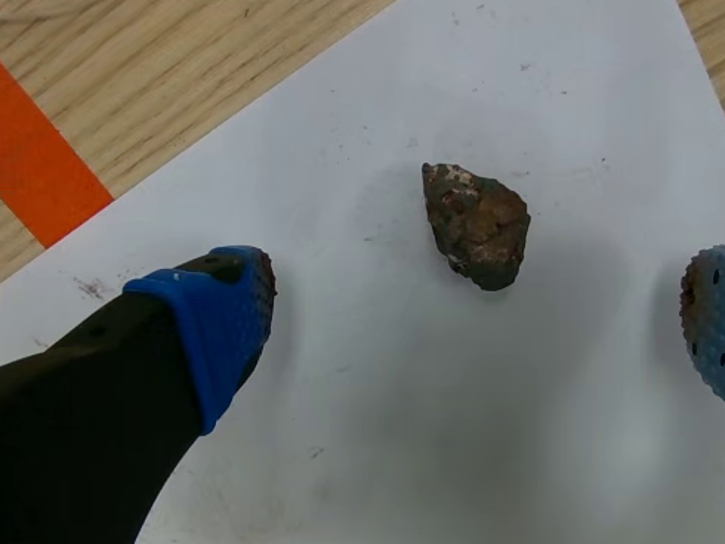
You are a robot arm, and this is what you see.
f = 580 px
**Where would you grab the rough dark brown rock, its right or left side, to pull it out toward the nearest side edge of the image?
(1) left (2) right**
(2) right

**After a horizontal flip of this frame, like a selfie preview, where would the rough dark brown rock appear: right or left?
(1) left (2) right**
(1) left

